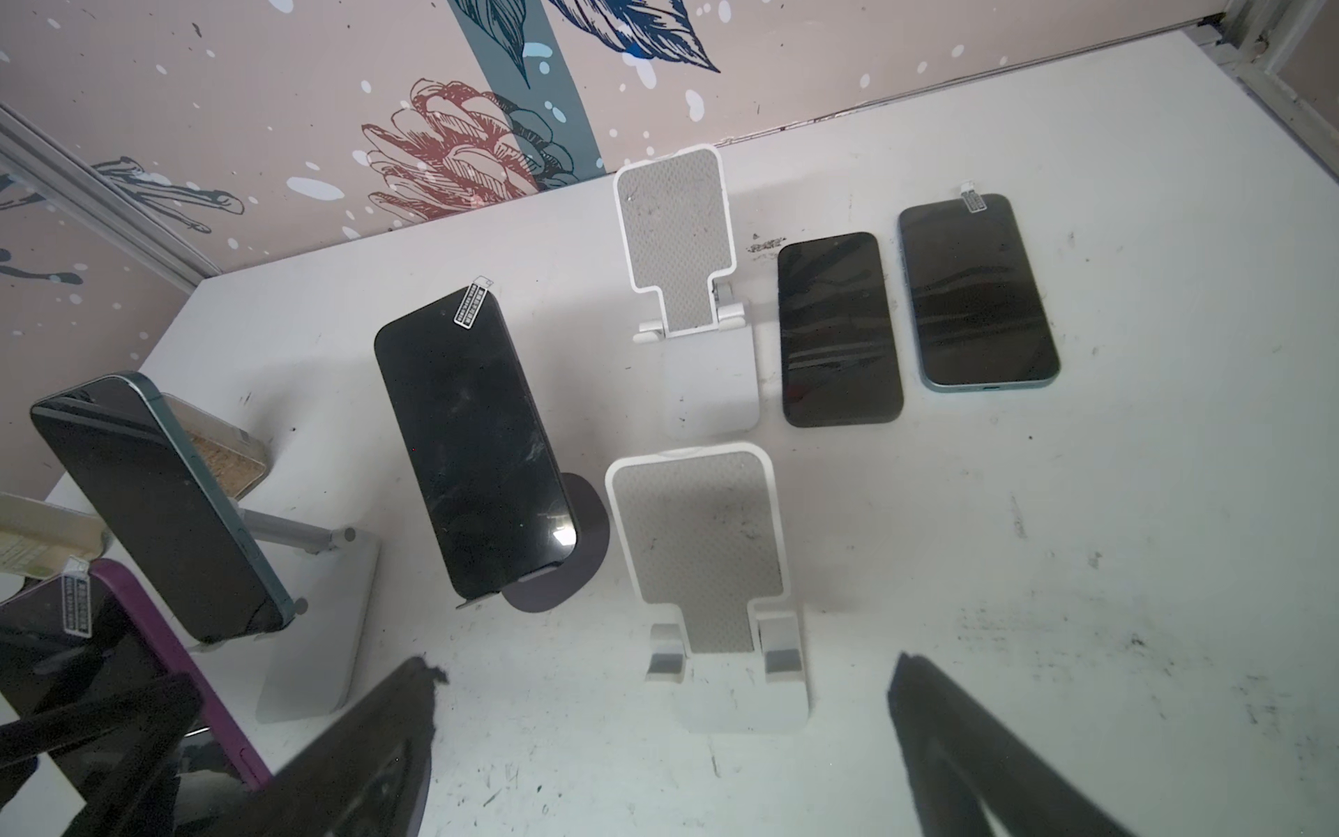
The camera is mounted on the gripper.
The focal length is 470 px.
<question>Does a 3 cm opening suffice to grasp the white folding stand at <694, 507> across its width? Write 1 for yes and 0 for no.</question>
<answer>0</answer>
<question>Of the white folding stand at <694, 507> and the blue-edged phone at <114, 434>, which sits deeper in the scene?</question>
<answer>The blue-edged phone</answer>
<question>I'd like to know the width of the black phone at <839, 353>. Use cm. Round it.</question>
<answer>7 cm</answer>
<question>Work out how far the black phone at <839, 353> is from the camera's viewpoint. Use cm. Round it.</question>
<answer>31 cm</answer>
